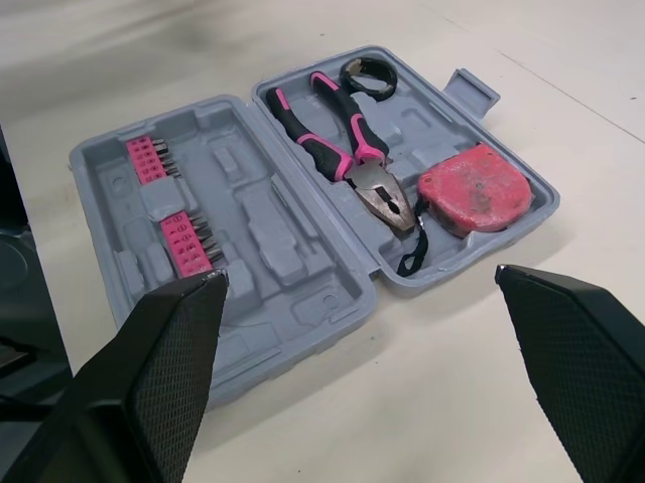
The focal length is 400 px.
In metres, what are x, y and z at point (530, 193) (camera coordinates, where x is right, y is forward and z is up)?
(0.117, 0.228, 0.028)

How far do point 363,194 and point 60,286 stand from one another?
0.184 m

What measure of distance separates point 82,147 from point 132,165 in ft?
0.110

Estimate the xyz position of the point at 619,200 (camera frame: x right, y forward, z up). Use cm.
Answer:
(19.2, 26.1, 2.8)

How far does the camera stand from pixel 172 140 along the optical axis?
0.914 ft

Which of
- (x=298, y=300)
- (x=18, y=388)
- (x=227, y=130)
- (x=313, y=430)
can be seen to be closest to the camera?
(x=313, y=430)

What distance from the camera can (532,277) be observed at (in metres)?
0.087

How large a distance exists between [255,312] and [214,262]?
4.0 cm

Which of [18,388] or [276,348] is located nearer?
[276,348]

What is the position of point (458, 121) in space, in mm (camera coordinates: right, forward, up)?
(91, 276, 85)

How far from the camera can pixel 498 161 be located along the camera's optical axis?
0.246 metres

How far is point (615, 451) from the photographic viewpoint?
0.208ft

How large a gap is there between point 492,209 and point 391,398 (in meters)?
0.117

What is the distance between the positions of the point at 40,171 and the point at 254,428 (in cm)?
23.7

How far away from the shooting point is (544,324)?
8.2 centimetres

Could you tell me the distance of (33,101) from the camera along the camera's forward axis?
32.4cm

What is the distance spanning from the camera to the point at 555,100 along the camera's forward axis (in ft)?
1.075

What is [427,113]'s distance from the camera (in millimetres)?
291

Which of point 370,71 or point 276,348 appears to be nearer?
point 276,348

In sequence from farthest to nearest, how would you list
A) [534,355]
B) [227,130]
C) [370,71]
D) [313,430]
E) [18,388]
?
[18,388], [370,71], [227,130], [313,430], [534,355]

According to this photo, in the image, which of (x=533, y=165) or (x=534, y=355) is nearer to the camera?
(x=534, y=355)

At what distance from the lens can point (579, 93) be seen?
0.335 meters

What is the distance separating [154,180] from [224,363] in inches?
4.98
